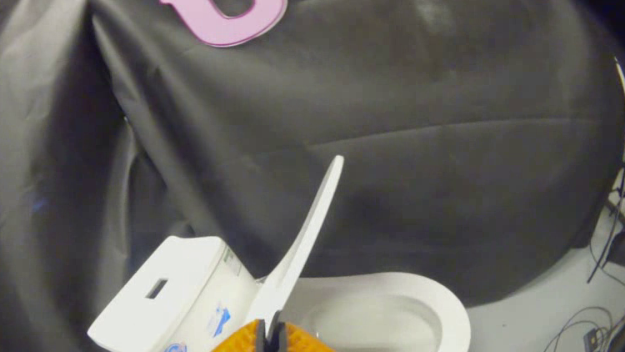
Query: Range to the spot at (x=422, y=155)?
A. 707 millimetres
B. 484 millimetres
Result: B. 484 millimetres
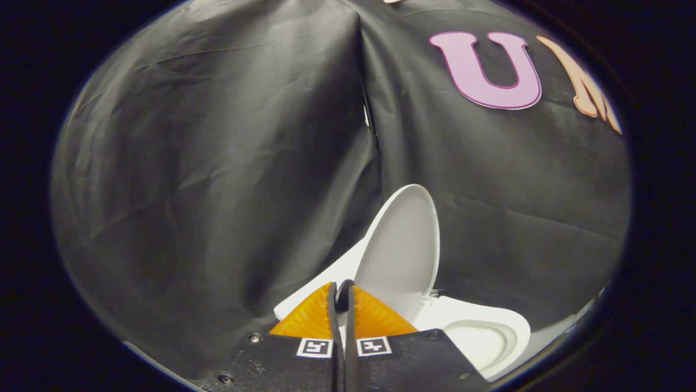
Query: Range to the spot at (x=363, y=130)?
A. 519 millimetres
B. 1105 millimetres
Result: A. 519 millimetres
